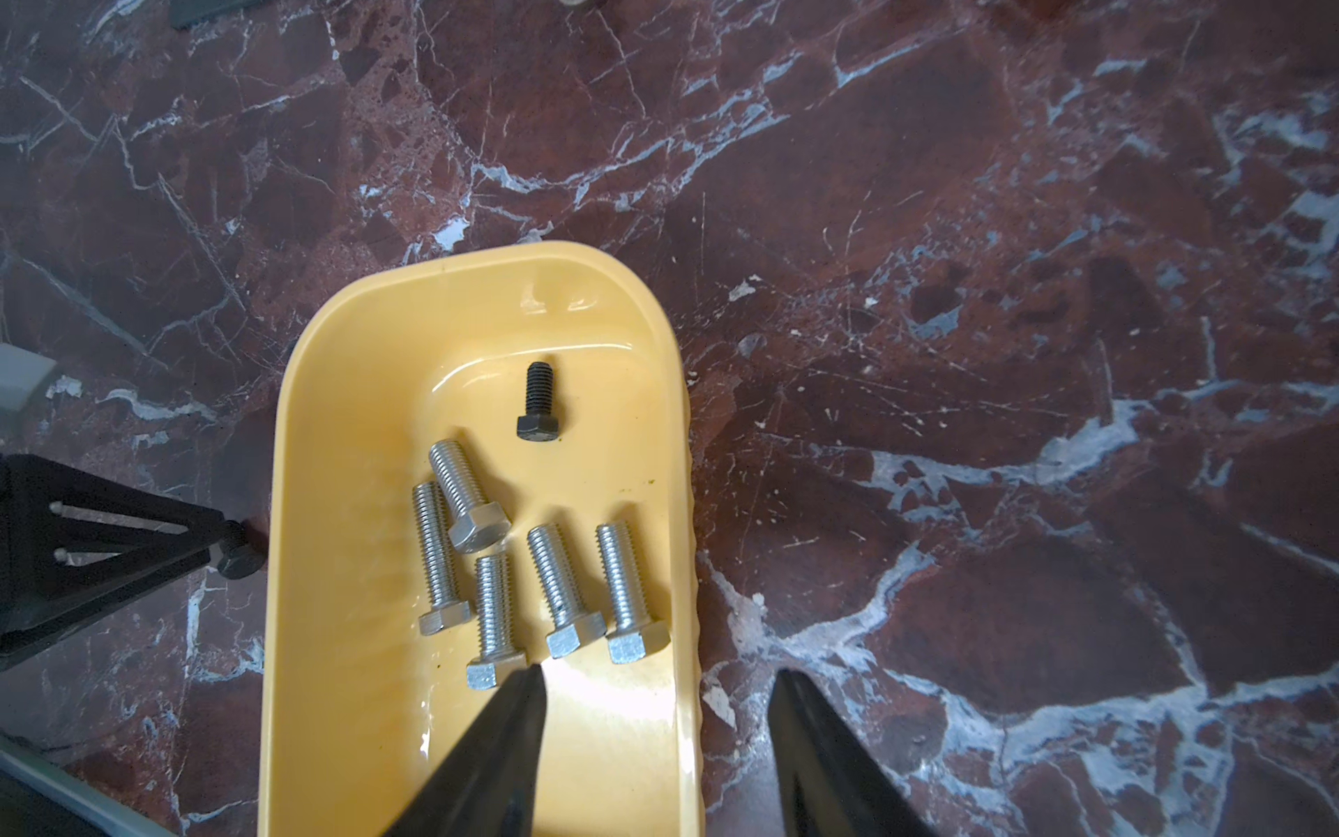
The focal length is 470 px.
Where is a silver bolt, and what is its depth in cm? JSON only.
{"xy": [579, 626], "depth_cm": 18.6}
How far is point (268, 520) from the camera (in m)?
0.273
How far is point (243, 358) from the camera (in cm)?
29.0
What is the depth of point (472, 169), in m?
0.250
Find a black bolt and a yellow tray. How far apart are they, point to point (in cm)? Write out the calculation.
Black bolt: at (537, 425), depth ≈ 20.3 cm
Yellow tray: at (415, 353), depth ≈ 22.0 cm
Offset across the image ≈ 6.8 cm
Depth offset = 22.0 - 20.3 = 1.7 cm
Total distance = √(offset across the image² + depth offset²) = √(6.8² + 1.7²) = 7.0 cm
